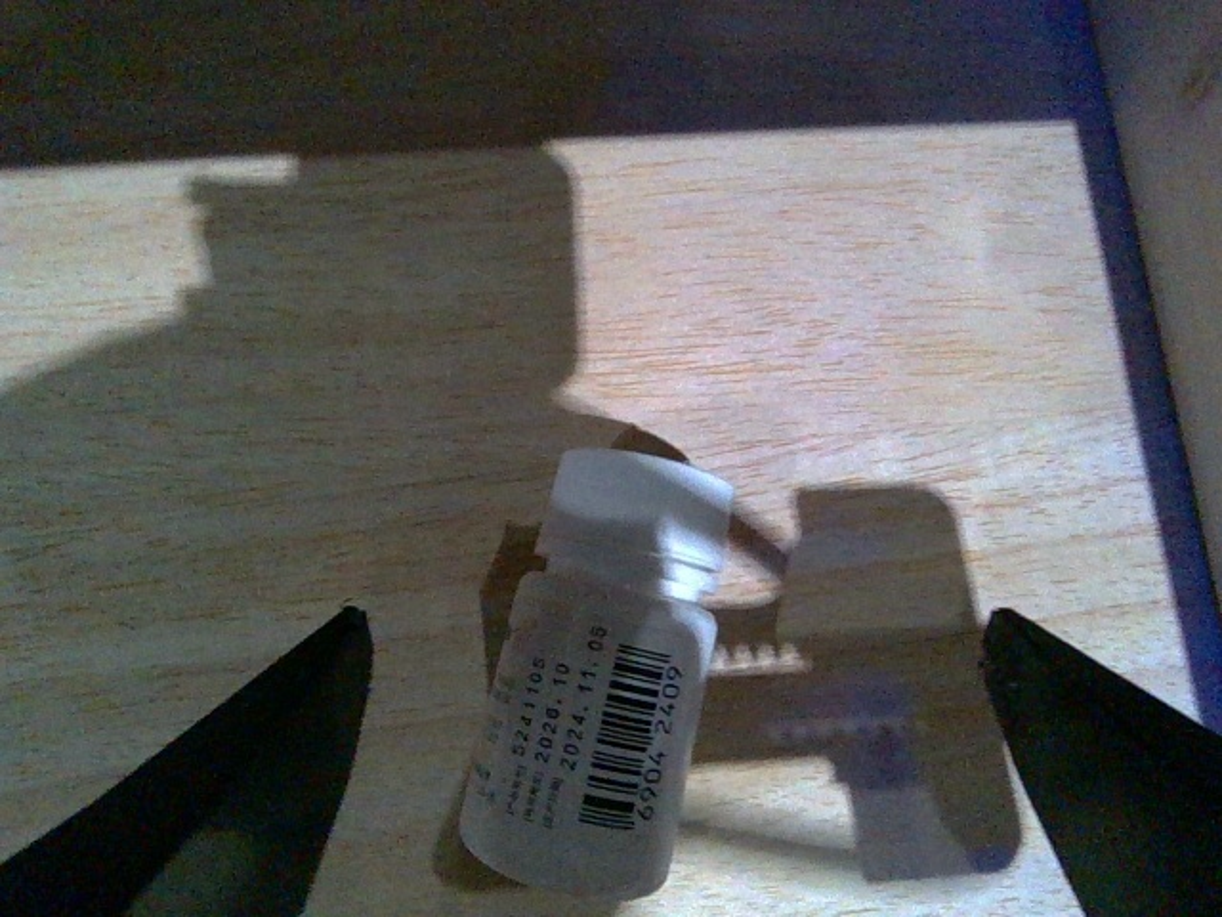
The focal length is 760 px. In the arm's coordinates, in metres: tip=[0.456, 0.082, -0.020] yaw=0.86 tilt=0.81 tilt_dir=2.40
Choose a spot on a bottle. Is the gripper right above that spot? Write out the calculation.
Bottle: at (583, 749)
Where the gripper would land: (670, 638)
Offset right in the picture ≈ -0.011 m
Offset up in the picture ≈ -0.015 m
Picture right, in the arm's axes = (cos(yaw), sin(yaw)) = (cos(0.86), sin(0.86)) = (0.652, 0.758)
Picture up, in the arm's axes = (-sin(yaw), cos(yaw)) = (-0.758, 0.652)
Move = offset right * picture right + offset up * picture up = -0.011 * (0.652, 0.758) + (-0.015) * (-0.758, 0.652) = (0.004, -0.018) m
New position = tip + move = (0.456, 0.082) + (0.004, -0.018) = (0.460, 0.064) m
Length of the move = sqrt(0.004^2 + (-0.018)^2) = 0.018 m
Lined up (within 0.02 m)? 0.018 < 0.02, so yes
